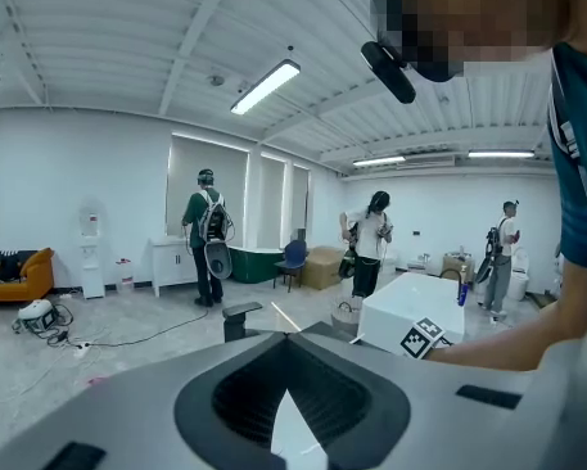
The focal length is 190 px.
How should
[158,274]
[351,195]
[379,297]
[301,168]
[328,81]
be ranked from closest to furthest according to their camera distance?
[379,297] → [328,81] → [158,274] → [301,168] → [351,195]

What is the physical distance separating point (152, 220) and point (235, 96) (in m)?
2.223

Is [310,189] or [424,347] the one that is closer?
[424,347]

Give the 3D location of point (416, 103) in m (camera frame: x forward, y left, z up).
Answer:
(2.094, -1.685, 1.793)

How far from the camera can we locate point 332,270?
3.350 metres

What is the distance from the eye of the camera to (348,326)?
5.308 ft

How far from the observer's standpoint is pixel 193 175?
3.039 meters

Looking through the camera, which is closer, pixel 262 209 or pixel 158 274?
pixel 158 274

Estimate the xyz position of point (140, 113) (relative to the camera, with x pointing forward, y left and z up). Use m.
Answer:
(2.099, 2.219, 1.790)

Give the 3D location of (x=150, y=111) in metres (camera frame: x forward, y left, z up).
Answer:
(2.167, 2.086, 1.842)

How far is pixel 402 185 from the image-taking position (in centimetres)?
445.1

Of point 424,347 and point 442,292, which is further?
point 442,292

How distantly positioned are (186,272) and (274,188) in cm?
259.7

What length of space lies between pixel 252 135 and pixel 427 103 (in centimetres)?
290.5

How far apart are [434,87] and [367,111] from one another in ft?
3.359

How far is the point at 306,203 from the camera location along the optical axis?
5043 mm

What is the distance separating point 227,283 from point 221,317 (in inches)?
47.86

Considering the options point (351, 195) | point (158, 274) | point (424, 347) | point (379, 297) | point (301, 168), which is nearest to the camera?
point (424, 347)

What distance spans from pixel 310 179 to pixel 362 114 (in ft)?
7.812

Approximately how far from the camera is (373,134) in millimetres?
3305

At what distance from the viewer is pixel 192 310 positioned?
2.123 meters

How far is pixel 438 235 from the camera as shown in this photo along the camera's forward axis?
3.943 meters

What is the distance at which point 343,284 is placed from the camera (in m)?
3.528
